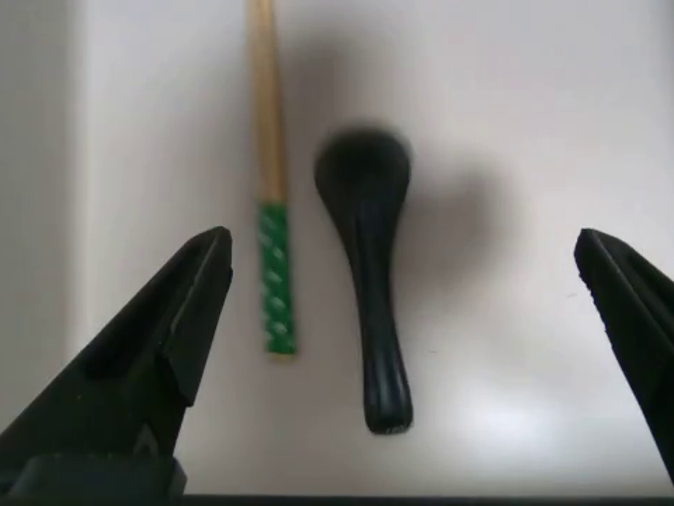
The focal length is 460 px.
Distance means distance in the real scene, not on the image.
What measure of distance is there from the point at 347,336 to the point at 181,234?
0.328 ft

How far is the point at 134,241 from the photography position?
24.2 centimetres

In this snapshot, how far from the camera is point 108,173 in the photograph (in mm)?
247

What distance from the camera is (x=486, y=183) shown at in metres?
0.22

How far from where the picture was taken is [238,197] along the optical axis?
0.24 meters

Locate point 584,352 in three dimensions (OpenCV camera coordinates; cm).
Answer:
(12.0, 4.8, 21.0)

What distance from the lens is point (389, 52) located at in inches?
9.26

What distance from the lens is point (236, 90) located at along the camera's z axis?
244 mm

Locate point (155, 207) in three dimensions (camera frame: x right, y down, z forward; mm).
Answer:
(-93, -24, 243)

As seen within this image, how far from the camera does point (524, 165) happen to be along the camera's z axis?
0.714 feet

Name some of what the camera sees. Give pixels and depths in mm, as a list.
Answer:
- spoon [369, 281]: 213 mm

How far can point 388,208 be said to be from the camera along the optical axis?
21.6 cm

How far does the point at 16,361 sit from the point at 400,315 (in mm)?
172

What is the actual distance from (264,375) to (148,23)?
200 mm

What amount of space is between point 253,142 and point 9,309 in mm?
132
